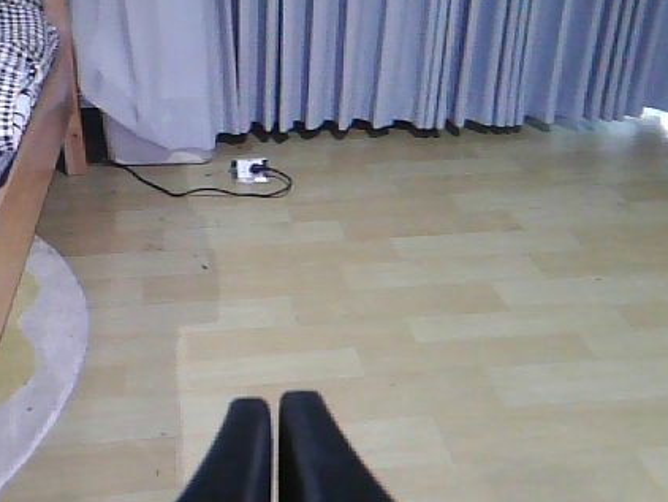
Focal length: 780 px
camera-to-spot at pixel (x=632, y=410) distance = 1.56 metres
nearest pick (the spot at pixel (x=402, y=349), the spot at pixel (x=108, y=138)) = the spot at pixel (x=402, y=349)
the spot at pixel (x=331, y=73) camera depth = 2.62 metres
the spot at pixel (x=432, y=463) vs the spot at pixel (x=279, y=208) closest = the spot at pixel (x=432, y=463)
